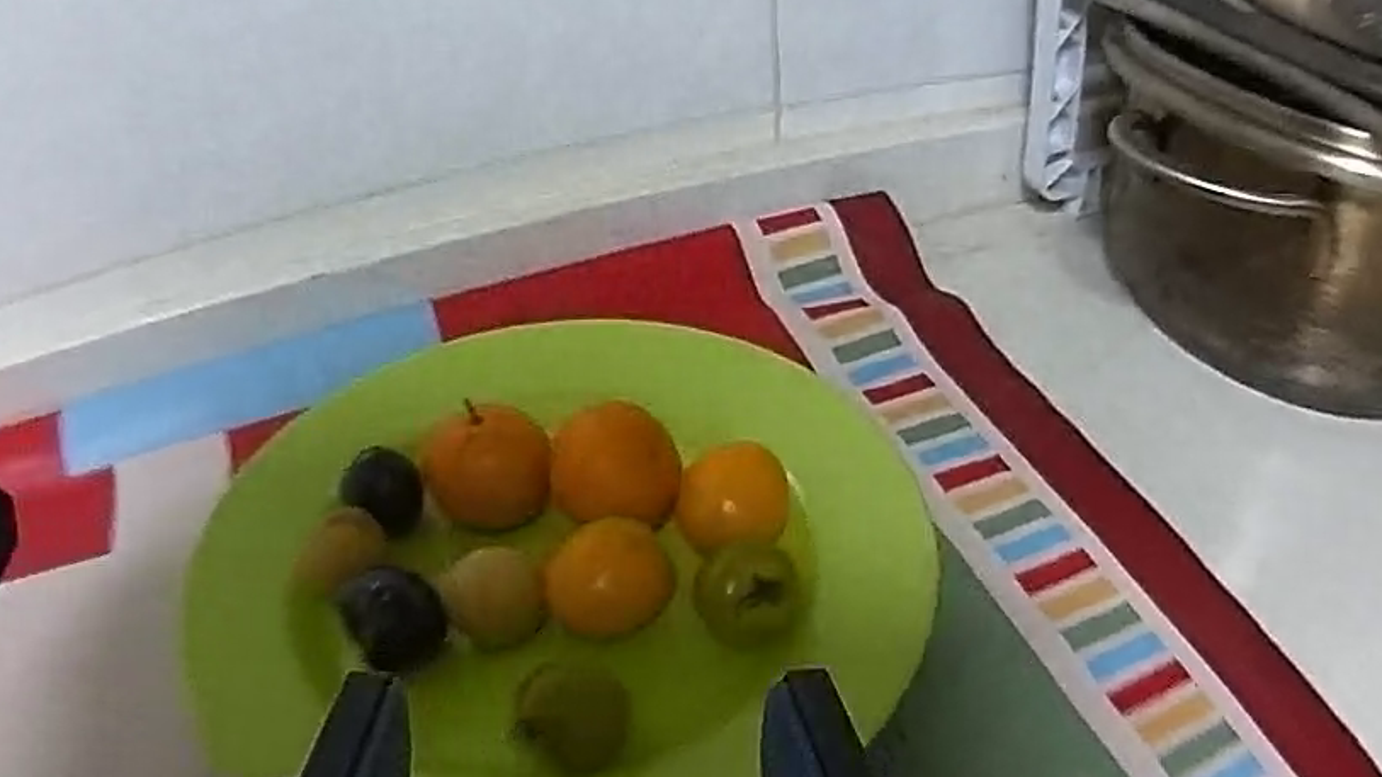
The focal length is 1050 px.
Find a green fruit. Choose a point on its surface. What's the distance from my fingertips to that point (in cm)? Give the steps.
Where the fingertips would meet: at (594, 705), depth ≈ 12.9 cm
Green fruit: at (575, 714), depth ≈ 24.8 cm
Forward = object depth - fingertip depth = 24.8 - 12.9 = 11.9 cm
Right of the fingertips ≈ -0.4 cm
Down from the fingertips ≈ 3.6 cm
Straight-line distance = sqrt(forward^2 + right^2 + down^2) = sqrt(11.9^2 + (-0.4)^2 + 3.6^2) = 12.4 cm
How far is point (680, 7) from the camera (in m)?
0.391
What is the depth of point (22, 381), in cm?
38.1
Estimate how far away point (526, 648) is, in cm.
29.0
